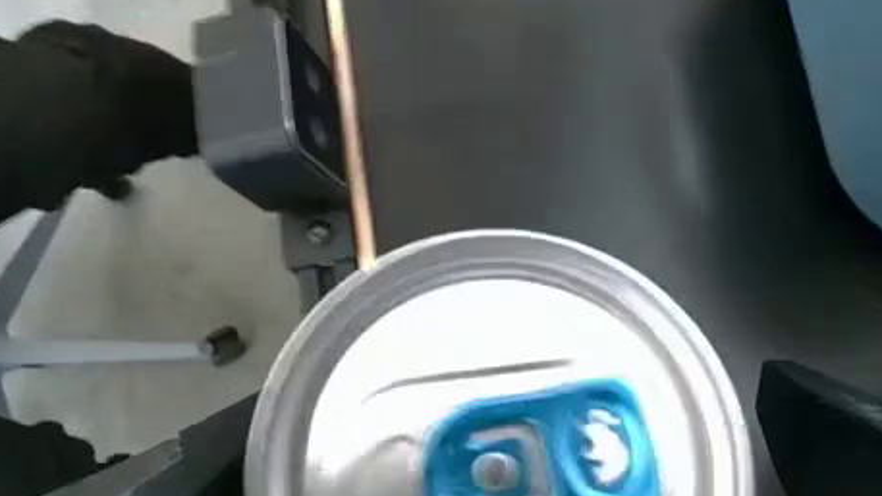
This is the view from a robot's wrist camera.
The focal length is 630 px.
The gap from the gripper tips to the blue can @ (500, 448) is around 4.1 cm.
